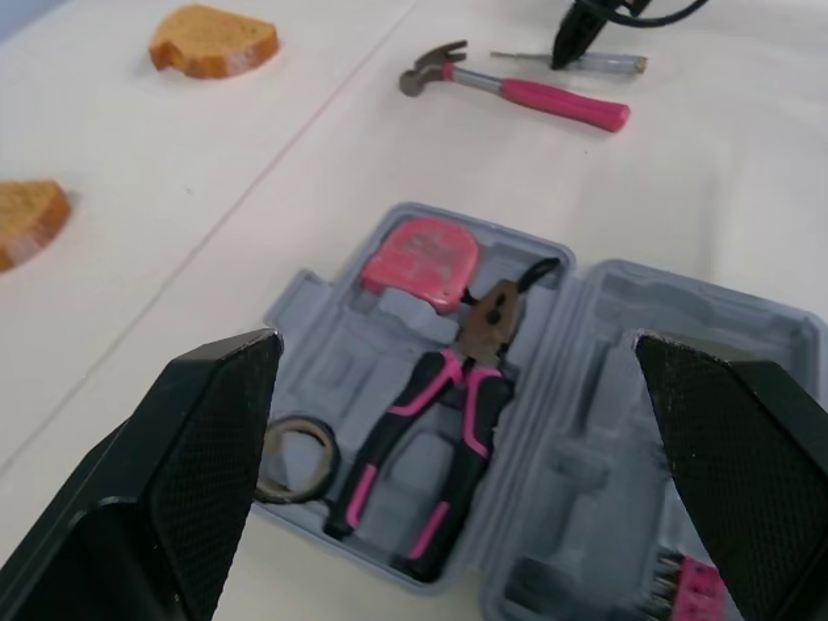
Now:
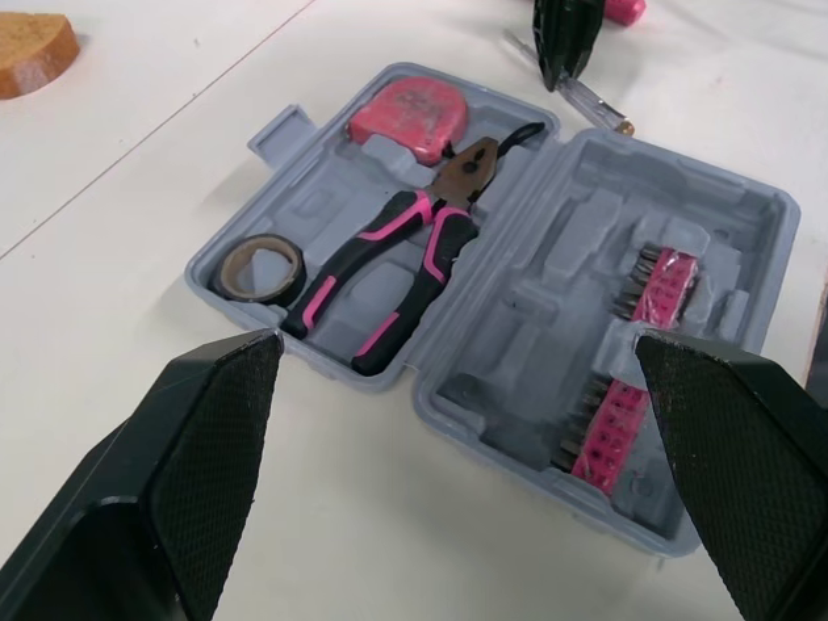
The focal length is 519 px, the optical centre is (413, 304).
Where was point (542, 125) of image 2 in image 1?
[557, 260]
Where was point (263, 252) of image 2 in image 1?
[292, 436]
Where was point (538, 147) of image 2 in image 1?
[558, 287]
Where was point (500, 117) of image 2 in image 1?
[512, 253]
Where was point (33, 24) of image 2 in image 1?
[23, 194]
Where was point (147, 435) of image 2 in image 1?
on the gripper
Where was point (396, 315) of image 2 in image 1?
[445, 506]
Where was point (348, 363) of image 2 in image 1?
[403, 565]
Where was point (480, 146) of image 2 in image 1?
[499, 290]
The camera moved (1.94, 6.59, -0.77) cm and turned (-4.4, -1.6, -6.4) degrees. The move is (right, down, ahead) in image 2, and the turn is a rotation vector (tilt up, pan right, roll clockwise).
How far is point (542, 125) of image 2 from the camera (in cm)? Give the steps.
Match in image 1: (557, 260)
Lens distortion: small
Corrected for the turn = (557, 260) rotated by (4.4, 1.6, 6.4) degrees = (580, 237)
Disparity in y = 237 - 125 = 112 px
Pixels from centre = 237 - 304 = -67 px
Depth = (focal length * move down - pixels from centre * move ahead) / disparity = (519 * 6.59 - (-67) * (-0.77)) / 112 = (3420.21 - 51.59) / 112 = 3368.62 / 112 = 30.1 cm
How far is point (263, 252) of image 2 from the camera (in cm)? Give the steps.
Match in image 1: (292, 436)
Lens distortion: small
Corrected for the turn = (292, 436) rotated by (4.4, 1.6, 6.4) degrees = (297, 381)
Disparity in y = 381 - 252 = 129 px
Pixels from centre = 381 - 304 = 77 px
Depth = (focal length * move down - pixels from centre * move ahead) / disparity = (519 * 6.59 - 77 * (-0.77)) / 129 = (3420.21 - (-59.29)) / 129 = 3479.5 / 129 = 27.0 cm
